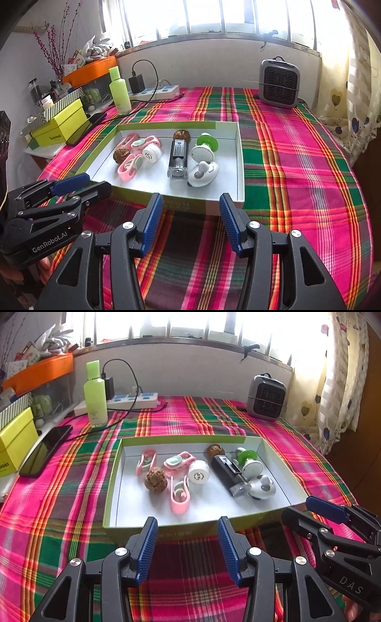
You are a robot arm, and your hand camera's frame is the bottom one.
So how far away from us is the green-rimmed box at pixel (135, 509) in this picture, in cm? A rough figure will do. approx. 17 centimeters
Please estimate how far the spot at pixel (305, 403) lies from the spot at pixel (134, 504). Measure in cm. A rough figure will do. approx. 78 centimeters
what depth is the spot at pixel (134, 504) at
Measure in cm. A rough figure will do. approx. 18 centimeters
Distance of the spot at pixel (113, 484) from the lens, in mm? approx. 162 millimeters
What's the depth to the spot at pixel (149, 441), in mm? approx. 235 millimeters
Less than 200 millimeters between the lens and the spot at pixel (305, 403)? no
